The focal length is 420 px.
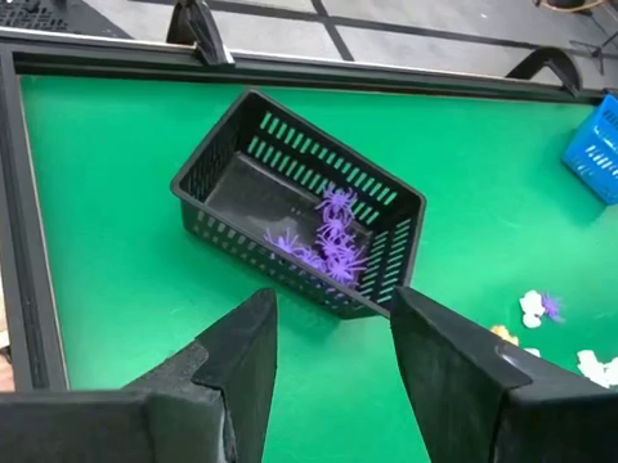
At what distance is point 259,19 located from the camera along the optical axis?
185.5 cm

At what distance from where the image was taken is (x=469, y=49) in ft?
9.04

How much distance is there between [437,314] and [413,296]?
1.2cm

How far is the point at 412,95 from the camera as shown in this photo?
1.606ft

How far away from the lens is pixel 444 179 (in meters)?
0.43

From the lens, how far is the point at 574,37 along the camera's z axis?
3978 millimetres

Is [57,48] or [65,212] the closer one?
[65,212]

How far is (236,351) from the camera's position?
70mm

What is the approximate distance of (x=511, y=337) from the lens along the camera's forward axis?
0.36 m

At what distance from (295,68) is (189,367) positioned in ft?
1.20

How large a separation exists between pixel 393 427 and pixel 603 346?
27.4cm

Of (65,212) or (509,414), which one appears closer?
(509,414)

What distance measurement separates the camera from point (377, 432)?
259 millimetres

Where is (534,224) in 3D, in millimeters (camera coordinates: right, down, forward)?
(250, -8, 467)

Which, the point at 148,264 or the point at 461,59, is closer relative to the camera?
the point at 148,264

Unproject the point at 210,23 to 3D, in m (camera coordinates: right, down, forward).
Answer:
(-0.079, -0.166, 0.331)

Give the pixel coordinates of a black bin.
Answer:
(229, 212)

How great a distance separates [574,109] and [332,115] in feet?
1.75
